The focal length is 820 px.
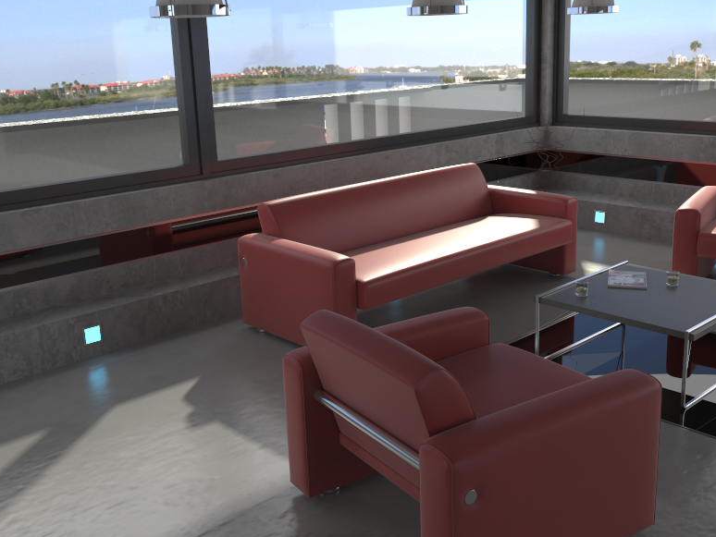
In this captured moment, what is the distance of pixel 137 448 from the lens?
4.13 metres

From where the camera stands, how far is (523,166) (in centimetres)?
865

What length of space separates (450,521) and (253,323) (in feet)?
10.6

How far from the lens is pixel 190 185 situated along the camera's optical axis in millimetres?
5979

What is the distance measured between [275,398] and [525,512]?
211cm

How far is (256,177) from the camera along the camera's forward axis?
6.37 m

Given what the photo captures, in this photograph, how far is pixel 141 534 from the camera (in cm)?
341

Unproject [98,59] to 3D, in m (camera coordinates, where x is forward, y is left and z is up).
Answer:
(5.50, 1.74, 1.41)

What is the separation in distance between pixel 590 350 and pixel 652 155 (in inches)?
139

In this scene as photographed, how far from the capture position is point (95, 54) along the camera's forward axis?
5487 mm

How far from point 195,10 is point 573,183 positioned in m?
5.75

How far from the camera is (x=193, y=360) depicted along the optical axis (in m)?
5.25

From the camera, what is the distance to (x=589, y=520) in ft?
9.82

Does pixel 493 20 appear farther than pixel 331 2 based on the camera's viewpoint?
Yes

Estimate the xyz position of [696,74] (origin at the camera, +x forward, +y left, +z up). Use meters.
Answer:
(7.65, -3.19, 1.83)

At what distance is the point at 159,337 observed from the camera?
567 centimetres

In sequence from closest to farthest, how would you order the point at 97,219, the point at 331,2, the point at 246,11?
the point at 97,219 → the point at 246,11 → the point at 331,2

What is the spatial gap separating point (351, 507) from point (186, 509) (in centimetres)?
71

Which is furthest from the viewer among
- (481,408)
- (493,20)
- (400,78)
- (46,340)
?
(493,20)

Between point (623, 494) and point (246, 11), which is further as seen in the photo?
point (246, 11)

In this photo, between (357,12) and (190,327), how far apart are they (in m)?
3.07

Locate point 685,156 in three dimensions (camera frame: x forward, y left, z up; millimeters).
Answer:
(7711, -3111, 1062)
